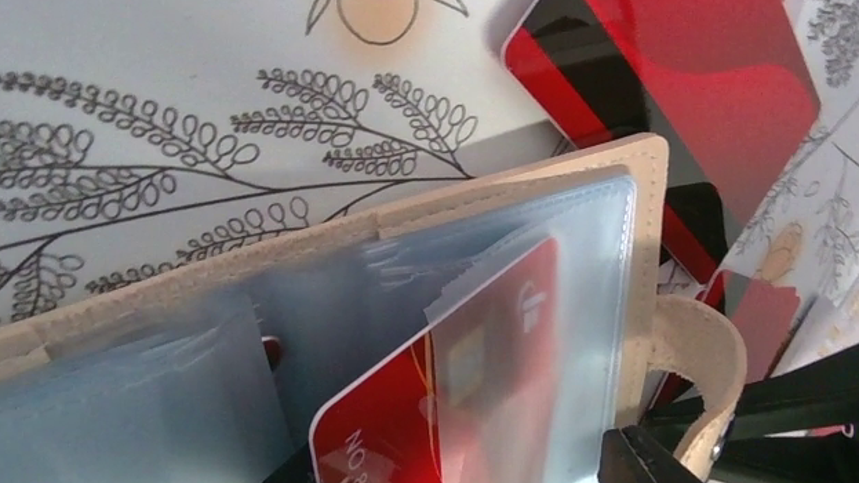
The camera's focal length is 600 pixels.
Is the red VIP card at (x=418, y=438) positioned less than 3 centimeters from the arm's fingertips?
Yep.
